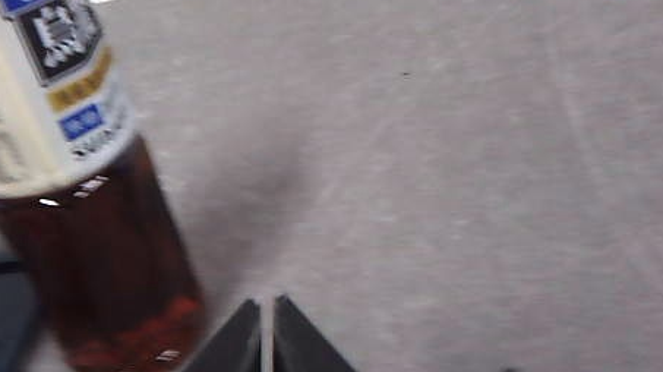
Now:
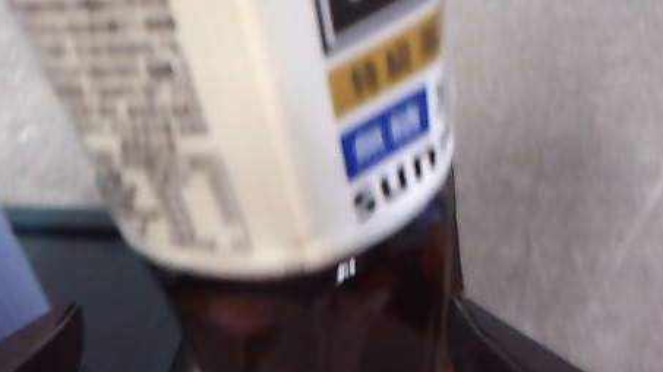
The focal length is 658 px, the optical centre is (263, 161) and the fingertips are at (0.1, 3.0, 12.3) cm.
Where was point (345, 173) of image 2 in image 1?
[66, 138]
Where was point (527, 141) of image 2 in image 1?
[259, 176]
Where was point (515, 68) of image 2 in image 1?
[258, 137]
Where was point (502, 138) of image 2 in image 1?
[245, 177]
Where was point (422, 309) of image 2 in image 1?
[135, 221]
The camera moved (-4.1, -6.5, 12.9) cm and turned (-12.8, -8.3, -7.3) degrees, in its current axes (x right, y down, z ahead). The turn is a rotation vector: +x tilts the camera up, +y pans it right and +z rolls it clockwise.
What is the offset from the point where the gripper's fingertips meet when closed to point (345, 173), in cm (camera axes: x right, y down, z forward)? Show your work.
Match in image 1: (66, 138)
Lens distortion: small
Without the rotation = (66, 138) rotated by (12.8, 8.3, 7.3) degrees = (175, -29)
Disparity in y = -29 − 173 = -202 px
Pixels from centre = -29 − 161 = -190 px
Depth = (focal length × move down − pixels from centre × move ahead) / disparity = (658 × (-6.5) − (-190) × 12.9) / (-202) = (-4277 − (-2451)) / (-202) = -1826 / (-202) = 9.0 cm
Right of the camera = (x − centre x) × depth / focal length = (345 − 263) × 9.0 / 658 = 1.1 cm
Down from the camera = (y − centre y) × depth / focal length = (173 − 161) × 9.0 / 658 = 0.2 cm
From the fingertips = (right, down, depth) − fingertips = (1.1, 0.2, 9.0) − (0.1, 3.0, 12.3) = (1.0, -2.8, -3.3) cm
Would closing now pinch that exact spot? no
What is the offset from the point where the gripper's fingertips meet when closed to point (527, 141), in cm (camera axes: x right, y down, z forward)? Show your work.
Match in image 1: (259, 176)
Lens distortion: small
Without the rotation = (259, 176) rotated by (12.8, 8.3, 7.3) degrees = (364, 32)
Disparity in x = 364 − 527 = -163 px
Pixels from centre = 364 − 263 = 101 px
Depth = (focal length × move right − pixels from centre × move ahead) / disparity = (658 × (-4.1) − 101 × 12.9) / (-163) = (-2697.8 − 1302.9) / (-163) = -4000.7 / (-163) = 24.5 cm
Right of the camera = (x − centre x) × depth / focal length = (527 − 263) × 24.5 / 658 = 9.8 cm
Down from the camera = (y − centre y) × depth / focal length = (141 − 161) × 24.5 / 658 = -0.7 cm
From the fingertips = (right, down, depth) − fingertips = (9.8, -0.7, 24.5) − (0.1, 3.0, 12.3) = (9.7, -3.7, 12.2) cm
Would closing now pinch that exact spot? no
